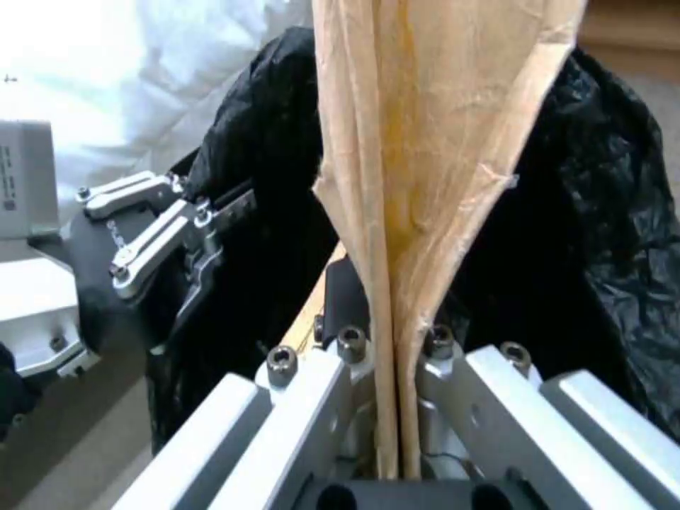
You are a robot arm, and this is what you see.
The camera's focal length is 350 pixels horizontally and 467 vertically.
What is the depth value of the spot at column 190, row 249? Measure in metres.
Measured from the camera, the spot at column 190, row 249 is 0.192 m away.
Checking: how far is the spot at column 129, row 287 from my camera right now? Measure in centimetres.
The spot at column 129, row 287 lies at roughly 16.1 cm from the camera.
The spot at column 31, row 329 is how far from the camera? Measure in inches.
The camera sees the spot at column 31, row 329 at a depth of 5.9 in.
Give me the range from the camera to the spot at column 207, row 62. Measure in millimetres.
The z-distance from the camera to the spot at column 207, row 62 is 495 mm.
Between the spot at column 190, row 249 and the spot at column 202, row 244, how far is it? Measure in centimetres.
The Euclidean distance from the spot at column 202, row 244 to the spot at column 190, row 249 measures 0.7 cm.
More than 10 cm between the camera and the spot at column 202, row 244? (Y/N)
Y
